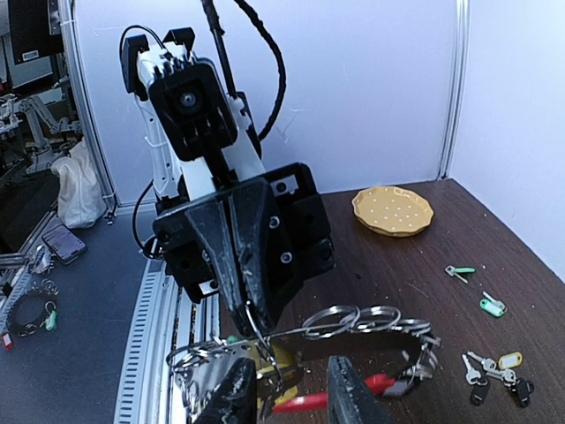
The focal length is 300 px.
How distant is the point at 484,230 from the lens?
61.4 cm

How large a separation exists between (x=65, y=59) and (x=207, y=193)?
718 millimetres

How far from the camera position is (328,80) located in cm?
69.7

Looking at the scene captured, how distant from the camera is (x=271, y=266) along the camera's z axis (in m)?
0.157

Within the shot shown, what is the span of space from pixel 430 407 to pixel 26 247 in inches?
38.49

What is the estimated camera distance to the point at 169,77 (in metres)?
0.126

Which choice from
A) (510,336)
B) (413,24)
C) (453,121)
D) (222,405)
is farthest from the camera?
(453,121)

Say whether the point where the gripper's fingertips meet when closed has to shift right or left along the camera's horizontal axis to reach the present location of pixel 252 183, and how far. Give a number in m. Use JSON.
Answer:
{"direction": "left", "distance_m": 0.020}

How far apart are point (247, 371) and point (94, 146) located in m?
0.796

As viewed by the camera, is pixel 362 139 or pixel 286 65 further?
pixel 362 139

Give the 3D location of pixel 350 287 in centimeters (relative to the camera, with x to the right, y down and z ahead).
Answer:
(11.4, 13.7, 51.2)

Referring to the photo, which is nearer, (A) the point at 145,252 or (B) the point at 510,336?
(B) the point at 510,336

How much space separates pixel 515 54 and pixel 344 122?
19.24 inches

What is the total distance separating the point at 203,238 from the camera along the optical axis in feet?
0.432

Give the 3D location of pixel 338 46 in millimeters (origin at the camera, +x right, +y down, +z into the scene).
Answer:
(127, -399, 653)

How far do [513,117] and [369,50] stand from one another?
0.398m

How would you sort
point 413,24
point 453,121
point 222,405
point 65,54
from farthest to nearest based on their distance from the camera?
point 453,121, point 413,24, point 65,54, point 222,405

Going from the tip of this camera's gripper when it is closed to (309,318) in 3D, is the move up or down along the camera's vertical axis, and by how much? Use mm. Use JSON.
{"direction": "down", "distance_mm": 119}

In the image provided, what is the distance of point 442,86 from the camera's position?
741 millimetres

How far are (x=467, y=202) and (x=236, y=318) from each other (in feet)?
2.644

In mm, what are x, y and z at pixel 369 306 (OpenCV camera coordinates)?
(139, 163, 473)

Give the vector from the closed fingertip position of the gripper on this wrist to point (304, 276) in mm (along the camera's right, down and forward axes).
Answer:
(9, -14, 87)

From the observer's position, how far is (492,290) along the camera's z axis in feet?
1.529

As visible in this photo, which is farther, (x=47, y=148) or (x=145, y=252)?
(x=47, y=148)

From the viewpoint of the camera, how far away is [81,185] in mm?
650

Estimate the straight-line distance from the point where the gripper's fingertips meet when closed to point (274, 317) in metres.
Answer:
0.023

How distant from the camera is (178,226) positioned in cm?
16.1
